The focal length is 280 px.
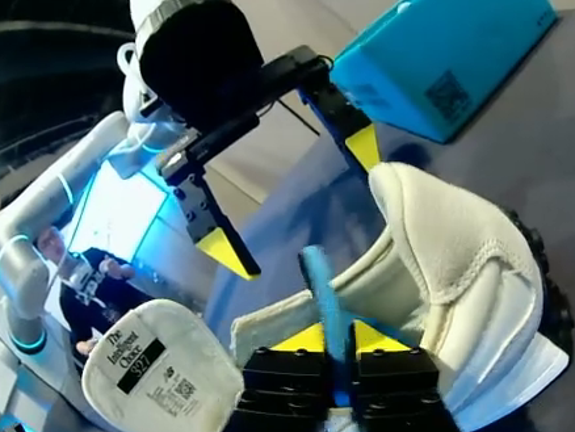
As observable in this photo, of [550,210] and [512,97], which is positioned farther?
[512,97]

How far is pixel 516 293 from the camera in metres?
0.066

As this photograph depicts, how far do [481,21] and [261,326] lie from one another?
0.352 metres

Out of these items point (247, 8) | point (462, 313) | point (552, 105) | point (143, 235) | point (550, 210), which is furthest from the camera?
point (143, 235)

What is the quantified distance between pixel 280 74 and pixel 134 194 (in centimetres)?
211.6

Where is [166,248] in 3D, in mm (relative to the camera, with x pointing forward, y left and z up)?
(2116, 1010, -258)

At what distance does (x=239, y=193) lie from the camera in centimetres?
209.0

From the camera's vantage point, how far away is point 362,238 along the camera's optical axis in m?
0.295

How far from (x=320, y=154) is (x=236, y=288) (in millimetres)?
381

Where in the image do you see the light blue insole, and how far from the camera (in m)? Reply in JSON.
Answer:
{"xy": [324, 292], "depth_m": 0.114}

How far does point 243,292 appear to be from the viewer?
0.541 meters

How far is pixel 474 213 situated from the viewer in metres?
0.073

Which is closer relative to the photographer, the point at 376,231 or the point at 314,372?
the point at 314,372

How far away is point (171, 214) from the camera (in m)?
2.046

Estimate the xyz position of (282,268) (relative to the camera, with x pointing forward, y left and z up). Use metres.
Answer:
(0.442, 0.009, -0.084)

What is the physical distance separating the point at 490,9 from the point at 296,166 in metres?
0.706

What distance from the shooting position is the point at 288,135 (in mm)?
1616

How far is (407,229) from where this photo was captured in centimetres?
7.4
